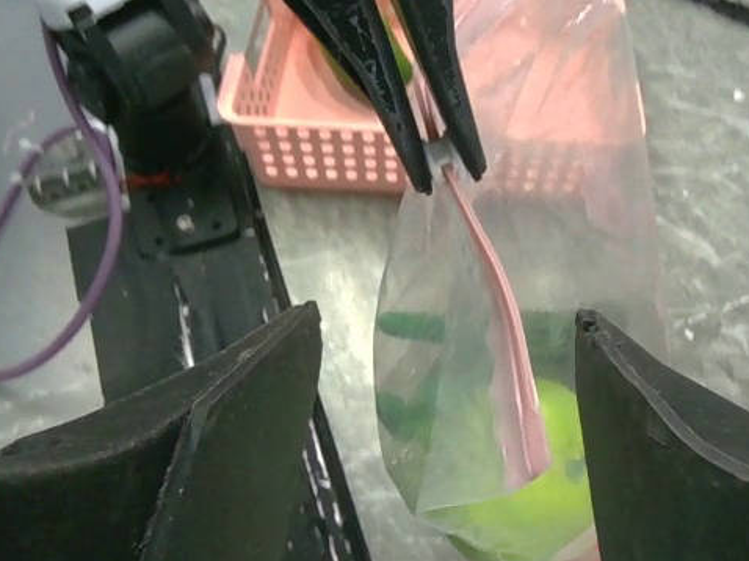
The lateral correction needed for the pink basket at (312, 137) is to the left.
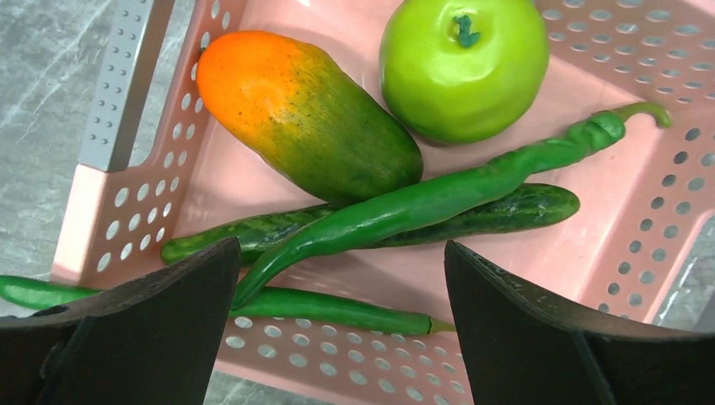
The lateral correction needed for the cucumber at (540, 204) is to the right.
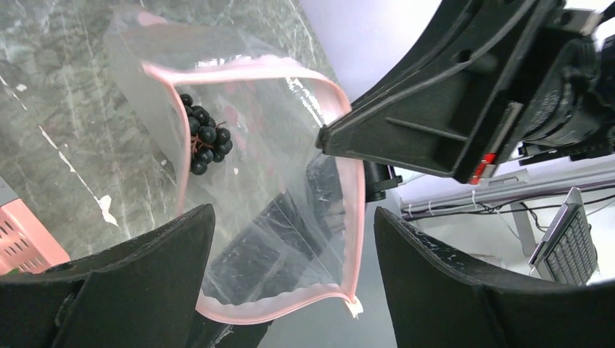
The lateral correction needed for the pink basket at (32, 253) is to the left.
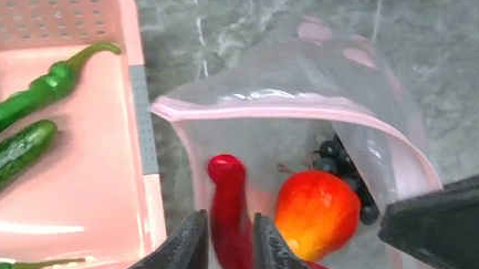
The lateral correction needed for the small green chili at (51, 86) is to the left.
